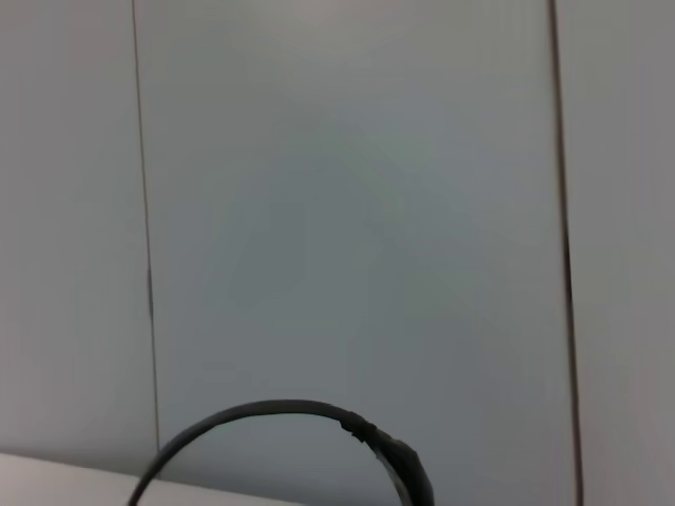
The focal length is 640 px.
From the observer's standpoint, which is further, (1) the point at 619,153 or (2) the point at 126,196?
(2) the point at 126,196

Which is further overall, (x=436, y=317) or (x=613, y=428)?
(x=436, y=317)

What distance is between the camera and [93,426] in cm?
66.1

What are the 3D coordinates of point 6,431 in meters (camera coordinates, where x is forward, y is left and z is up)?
(0.706, 0.370, -0.194)

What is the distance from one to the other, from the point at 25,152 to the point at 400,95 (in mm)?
415

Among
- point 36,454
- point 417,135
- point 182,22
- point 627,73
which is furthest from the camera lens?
point 36,454

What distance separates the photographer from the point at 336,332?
54.4 centimetres

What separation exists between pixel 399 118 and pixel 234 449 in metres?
0.334

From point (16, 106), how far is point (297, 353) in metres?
0.406

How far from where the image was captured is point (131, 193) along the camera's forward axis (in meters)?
0.628

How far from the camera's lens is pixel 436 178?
498 millimetres

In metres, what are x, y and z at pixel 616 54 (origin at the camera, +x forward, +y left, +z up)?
(0.436, -0.184, 0.136)

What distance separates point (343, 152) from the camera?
532 millimetres

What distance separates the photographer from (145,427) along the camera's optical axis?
25.04 inches

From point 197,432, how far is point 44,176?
309 mm

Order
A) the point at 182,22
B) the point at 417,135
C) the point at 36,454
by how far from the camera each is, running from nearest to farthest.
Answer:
the point at 417,135
the point at 182,22
the point at 36,454

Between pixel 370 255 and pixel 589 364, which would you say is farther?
pixel 370 255

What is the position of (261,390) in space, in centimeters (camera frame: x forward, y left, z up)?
(57.9, 7.6, -12.3)

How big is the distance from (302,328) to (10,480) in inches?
12.70

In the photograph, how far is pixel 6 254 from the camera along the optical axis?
693 millimetres

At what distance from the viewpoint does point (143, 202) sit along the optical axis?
2.046ft

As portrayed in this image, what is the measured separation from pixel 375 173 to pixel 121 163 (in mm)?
269

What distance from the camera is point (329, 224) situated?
1.775 ft
